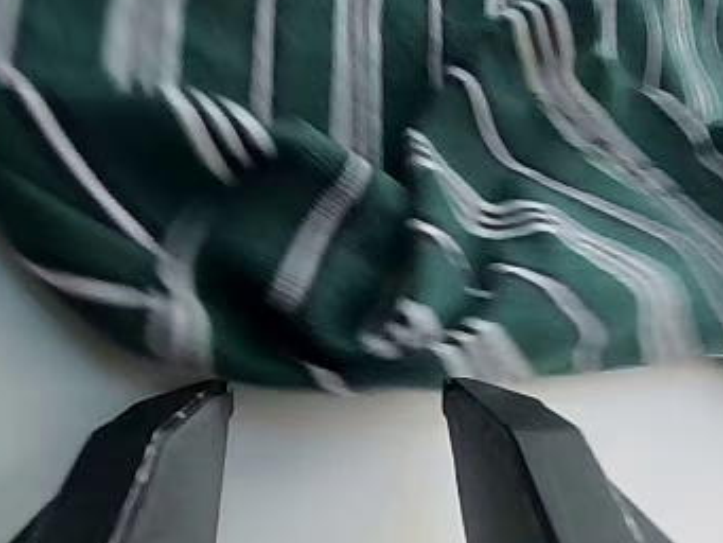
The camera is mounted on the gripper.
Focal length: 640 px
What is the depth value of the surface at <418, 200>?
Looks like 0.116 m.
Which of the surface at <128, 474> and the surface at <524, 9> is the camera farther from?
Looks like the surface at <524, 9>.
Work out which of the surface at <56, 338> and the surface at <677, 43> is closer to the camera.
That's the surface at <56, 338>.
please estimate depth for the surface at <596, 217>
Close to 0.151 m.
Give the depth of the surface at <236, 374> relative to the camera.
Somewhere near 0.093 m.
